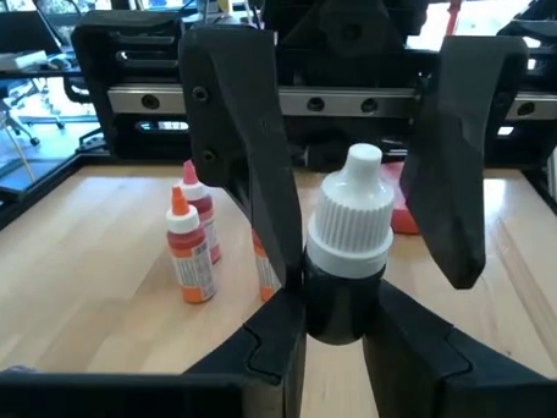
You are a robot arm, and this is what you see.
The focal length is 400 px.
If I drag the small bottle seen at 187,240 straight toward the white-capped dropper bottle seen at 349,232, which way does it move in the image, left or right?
right
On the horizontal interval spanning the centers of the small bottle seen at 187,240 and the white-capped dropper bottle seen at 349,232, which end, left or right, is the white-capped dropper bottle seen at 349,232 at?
right
